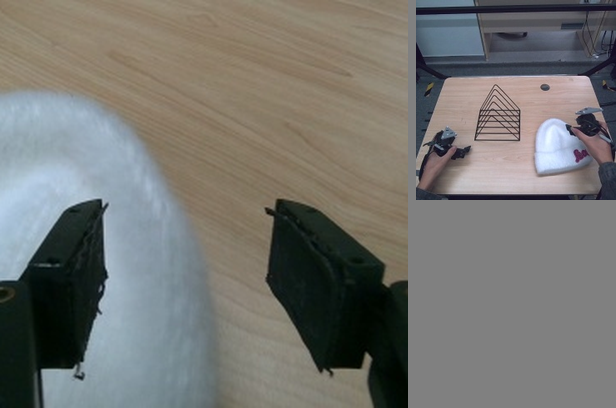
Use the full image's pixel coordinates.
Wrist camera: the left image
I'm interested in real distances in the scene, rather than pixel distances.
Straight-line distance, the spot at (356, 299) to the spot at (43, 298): 6.0 centimetres.
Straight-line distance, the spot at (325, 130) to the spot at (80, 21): 17.0 centimetres.
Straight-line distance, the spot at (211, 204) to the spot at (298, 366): 8.3 centimetres.
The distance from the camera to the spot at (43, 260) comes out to 6.9 centimetres.
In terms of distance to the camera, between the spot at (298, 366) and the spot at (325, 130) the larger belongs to the spot at (325, 130).
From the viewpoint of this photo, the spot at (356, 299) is 7.3 centimetres away.
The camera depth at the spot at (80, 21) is 23.5 centimetres.
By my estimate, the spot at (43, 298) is 6.8 centimetres from the camera.
